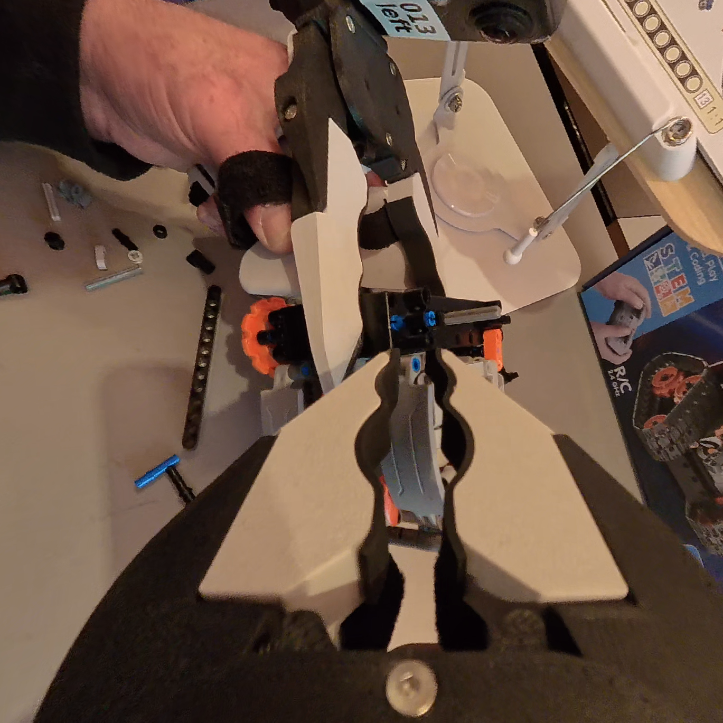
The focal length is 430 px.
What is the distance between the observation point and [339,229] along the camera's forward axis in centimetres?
16.4

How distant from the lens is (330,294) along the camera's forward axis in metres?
0.16

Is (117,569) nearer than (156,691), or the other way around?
(156,691)

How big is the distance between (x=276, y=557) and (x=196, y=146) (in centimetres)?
18.6

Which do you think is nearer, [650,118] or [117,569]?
[650,118]

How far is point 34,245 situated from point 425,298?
9.72 inches

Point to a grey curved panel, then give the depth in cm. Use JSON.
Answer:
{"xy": [412, 459], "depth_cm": 15.6}

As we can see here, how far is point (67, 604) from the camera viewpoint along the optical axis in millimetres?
223

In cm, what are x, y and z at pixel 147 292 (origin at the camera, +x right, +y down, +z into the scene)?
(-12.8, -4.0, 28.5)

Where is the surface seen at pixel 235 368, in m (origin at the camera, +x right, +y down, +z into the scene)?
(-0.076, 0.006, 0.281)

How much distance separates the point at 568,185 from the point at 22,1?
0.40 m

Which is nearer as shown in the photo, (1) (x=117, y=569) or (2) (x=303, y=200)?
(2) (x=303, y=200)

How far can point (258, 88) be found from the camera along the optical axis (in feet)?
0.63

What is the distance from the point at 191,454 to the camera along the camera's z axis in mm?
258

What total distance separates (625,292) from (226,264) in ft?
0.98

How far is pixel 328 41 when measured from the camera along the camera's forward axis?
179mm

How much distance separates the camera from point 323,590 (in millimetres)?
64

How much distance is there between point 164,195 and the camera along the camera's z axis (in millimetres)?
310
